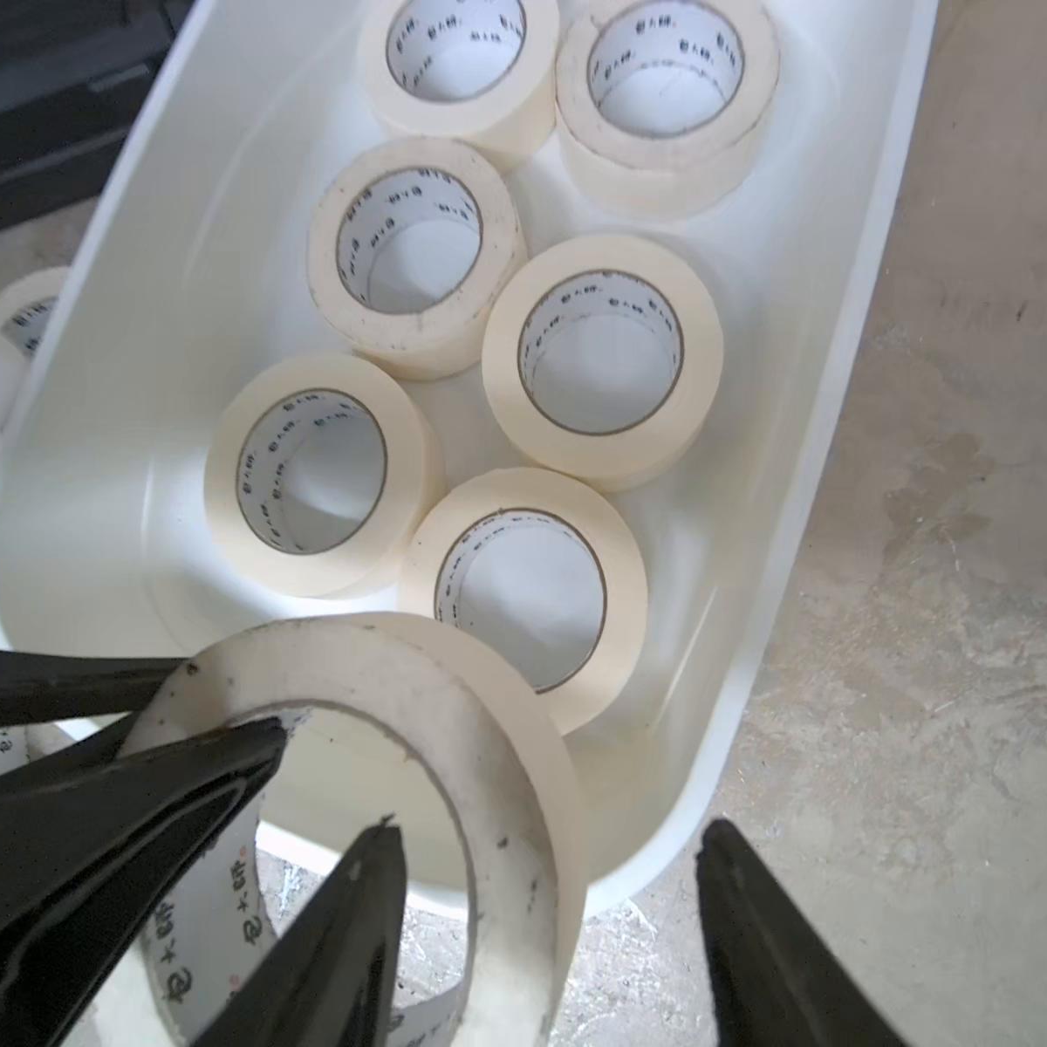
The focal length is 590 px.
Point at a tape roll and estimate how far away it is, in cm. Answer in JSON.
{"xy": [421, 183], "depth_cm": 32.4}
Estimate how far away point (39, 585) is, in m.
0.26
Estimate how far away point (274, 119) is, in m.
0.33
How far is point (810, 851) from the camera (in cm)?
27.3
